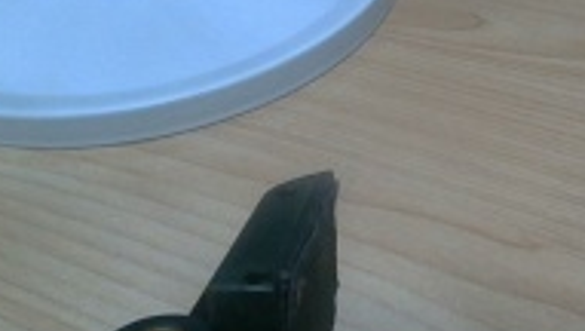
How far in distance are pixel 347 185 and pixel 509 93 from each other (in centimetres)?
6.6

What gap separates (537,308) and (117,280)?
0.348 ft

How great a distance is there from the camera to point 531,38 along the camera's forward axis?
0.231 meters

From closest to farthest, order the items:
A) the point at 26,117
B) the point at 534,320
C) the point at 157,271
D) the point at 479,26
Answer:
the point at 534,320, the point at 157,271, the point at 26,117, the point at 479,26

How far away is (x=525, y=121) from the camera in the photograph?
0.661 ft

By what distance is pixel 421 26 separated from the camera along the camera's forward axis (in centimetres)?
24.3

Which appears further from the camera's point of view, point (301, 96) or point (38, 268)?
point (301, 96)

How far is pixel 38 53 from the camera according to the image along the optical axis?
23.8 cm

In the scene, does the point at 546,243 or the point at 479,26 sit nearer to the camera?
the point at 546,243

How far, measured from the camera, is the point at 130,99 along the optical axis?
0.696 ft

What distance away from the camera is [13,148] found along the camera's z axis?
0.219 m

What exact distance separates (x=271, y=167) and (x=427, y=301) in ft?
0.213

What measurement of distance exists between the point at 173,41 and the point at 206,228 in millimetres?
77

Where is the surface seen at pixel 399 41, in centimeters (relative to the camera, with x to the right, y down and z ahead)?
(3.9, -4.4, 23.8)

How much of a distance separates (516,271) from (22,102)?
0.506 ft

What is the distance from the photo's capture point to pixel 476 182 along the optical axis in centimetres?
18.6

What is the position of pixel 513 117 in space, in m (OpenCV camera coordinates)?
(0.070, -0.015, 0.203)

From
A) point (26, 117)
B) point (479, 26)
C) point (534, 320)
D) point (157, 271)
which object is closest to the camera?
point (534, 320)

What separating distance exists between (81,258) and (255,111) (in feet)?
0.228

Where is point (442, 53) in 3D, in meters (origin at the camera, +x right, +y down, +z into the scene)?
(0.053, -0.039, 0.230)

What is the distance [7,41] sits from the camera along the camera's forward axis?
245mm

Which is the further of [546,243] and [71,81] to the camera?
[71,81]

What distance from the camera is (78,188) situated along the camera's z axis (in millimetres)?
204
